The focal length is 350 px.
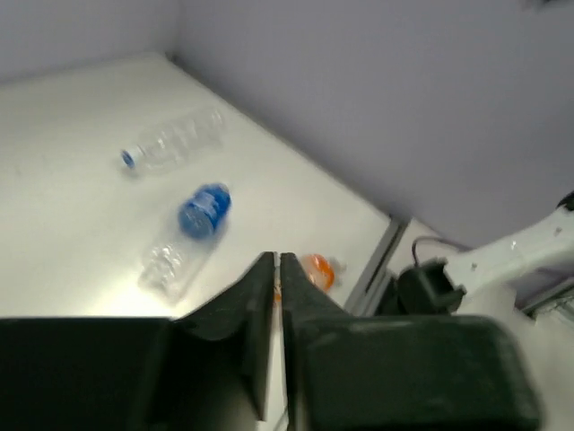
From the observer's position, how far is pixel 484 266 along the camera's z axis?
47.8 cm

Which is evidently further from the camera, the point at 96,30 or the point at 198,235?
the point at 96,30

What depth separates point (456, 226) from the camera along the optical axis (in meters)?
0.745

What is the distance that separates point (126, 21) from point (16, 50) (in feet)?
0.746

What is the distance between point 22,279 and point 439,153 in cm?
70.3

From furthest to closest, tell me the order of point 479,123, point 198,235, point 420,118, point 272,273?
point 420,118
point 479,123
point 198,235
point 272,273

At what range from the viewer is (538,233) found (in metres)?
0.472

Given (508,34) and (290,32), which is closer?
(508,34)

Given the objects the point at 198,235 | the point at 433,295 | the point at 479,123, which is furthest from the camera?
the point at 479,123

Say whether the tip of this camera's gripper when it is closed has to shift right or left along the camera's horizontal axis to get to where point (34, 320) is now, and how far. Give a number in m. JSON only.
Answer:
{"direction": "left", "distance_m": 0.020}

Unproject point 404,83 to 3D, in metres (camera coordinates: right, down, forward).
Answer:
(0.217, -0.258, 0.656)

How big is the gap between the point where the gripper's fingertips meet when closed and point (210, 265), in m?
0.401

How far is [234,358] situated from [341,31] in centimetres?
73.7

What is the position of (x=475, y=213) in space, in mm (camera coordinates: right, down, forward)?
(379, -15, 710)

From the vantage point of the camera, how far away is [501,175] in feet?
2.125

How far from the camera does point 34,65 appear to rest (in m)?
0.636

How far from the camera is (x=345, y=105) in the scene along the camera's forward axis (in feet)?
2.424

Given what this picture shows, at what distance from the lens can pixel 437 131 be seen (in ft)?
2.195

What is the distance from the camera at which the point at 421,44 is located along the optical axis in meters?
0.609

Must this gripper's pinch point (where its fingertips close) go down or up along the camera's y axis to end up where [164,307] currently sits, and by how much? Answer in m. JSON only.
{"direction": "down", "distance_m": 0.099}

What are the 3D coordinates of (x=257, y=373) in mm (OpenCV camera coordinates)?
(-7, 33, 75)

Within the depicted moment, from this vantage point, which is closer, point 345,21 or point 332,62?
point 345,21

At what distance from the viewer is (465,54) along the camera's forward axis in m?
0.583

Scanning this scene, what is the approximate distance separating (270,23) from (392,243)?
529 mm

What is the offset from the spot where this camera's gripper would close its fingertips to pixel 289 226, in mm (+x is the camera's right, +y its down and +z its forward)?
(5, -5, 496)

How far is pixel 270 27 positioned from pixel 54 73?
43.8 cm

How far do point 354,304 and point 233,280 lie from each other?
0.208 meters
